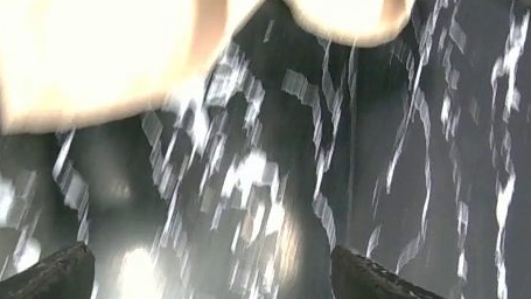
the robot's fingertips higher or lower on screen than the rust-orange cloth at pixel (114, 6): lower
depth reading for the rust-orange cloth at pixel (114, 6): 19.9 cm
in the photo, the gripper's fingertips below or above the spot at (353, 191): below
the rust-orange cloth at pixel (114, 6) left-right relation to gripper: left
